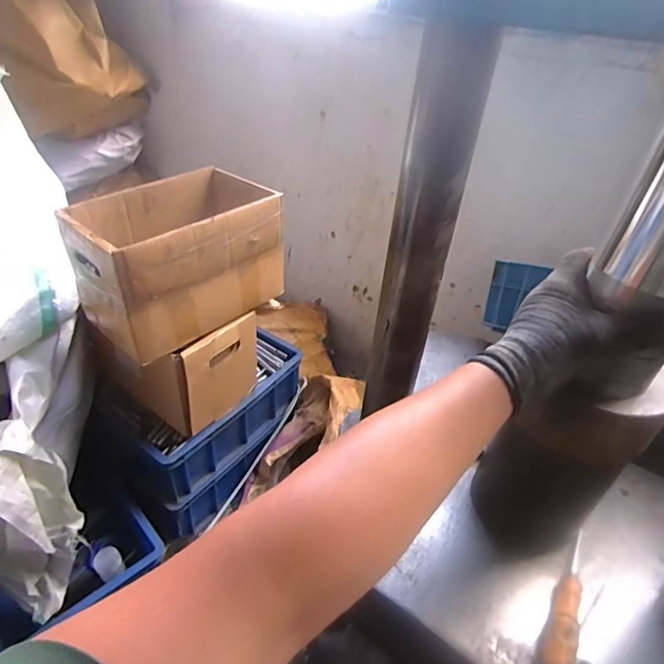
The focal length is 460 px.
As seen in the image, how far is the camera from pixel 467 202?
103.4cm

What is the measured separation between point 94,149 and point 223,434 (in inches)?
37.24

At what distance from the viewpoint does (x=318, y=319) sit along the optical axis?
1.34 meters

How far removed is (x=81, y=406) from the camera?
0.85 meters

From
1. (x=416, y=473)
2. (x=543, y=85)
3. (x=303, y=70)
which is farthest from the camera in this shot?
(x=303, y=70)

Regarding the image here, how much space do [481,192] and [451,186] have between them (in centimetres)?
64.5

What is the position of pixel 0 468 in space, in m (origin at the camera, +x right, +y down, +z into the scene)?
(-0.453, 0.186, 0.615)

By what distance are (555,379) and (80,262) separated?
0.64 metres

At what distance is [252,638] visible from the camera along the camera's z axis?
23.9 centimetres

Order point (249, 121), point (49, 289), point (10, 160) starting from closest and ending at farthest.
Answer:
point (49, 289) < point (10, 160) < point (249, 121)

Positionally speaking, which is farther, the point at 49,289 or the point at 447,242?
the point at 49,289

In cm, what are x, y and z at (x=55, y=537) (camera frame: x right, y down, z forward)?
(-45.1, 33.3, 73.9)

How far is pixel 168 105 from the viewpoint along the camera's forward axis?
1.38 meters

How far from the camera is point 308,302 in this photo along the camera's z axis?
142.3 centimetres

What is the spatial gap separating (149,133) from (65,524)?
1.21 m

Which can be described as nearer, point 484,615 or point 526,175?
point 484,615

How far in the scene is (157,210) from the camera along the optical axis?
2.609ft

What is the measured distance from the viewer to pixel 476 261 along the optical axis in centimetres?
109.7

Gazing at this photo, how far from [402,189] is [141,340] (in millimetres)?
443

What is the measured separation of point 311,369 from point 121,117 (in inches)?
36.96

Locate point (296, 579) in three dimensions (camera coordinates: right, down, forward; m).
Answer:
(-0.020, 0.133, 0.253)

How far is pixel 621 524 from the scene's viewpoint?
0.61 metres
